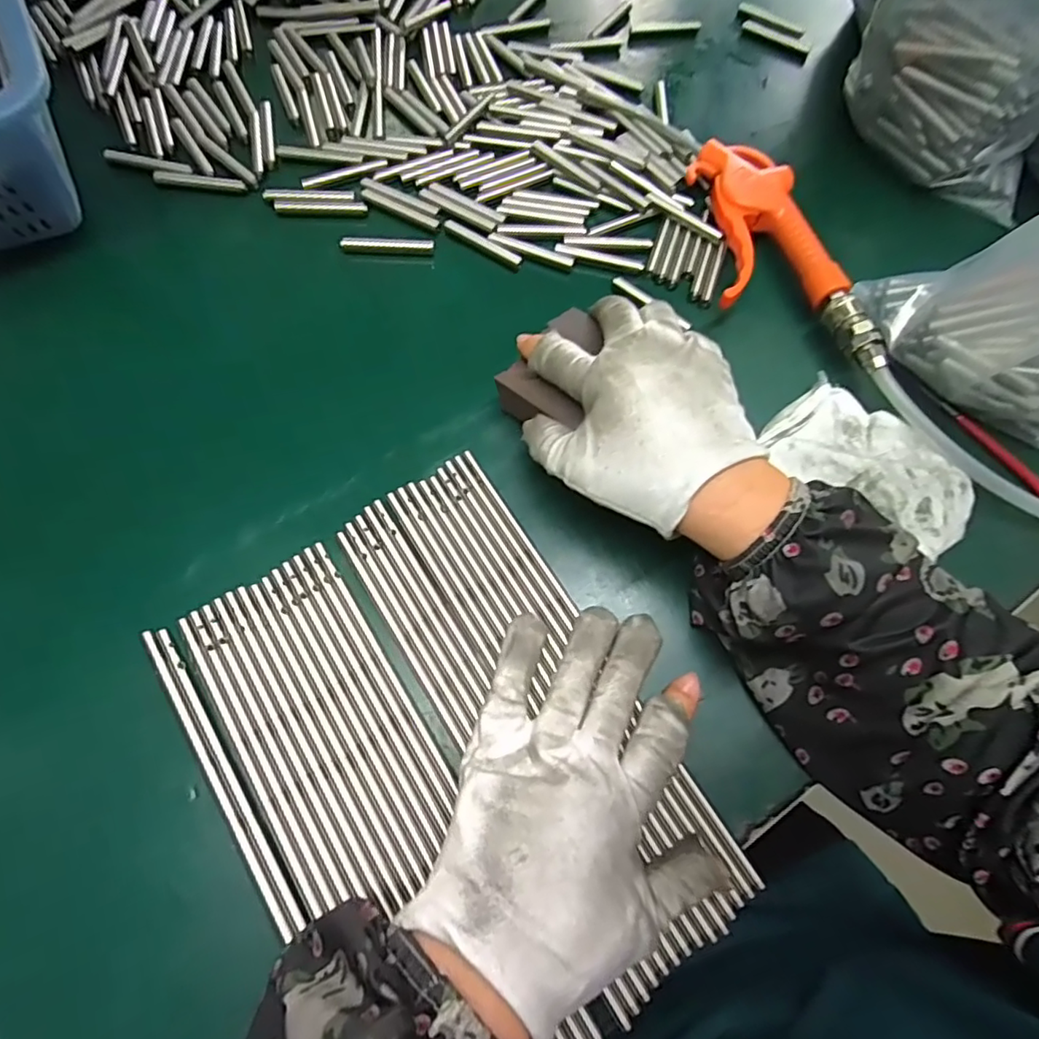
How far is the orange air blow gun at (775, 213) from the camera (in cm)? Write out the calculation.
Endpoints: (742, 145), (863, 368)
Physical span ~ 16.0 cm
Span in the image = sqrt((863 - 742)**2 + (368 - 145)**2) = 254 px
Focal length ~ 580 px
Distance from the camera = focal length * physical span / span in the image = 580 * 16.0 / 254 = 36.5 cm
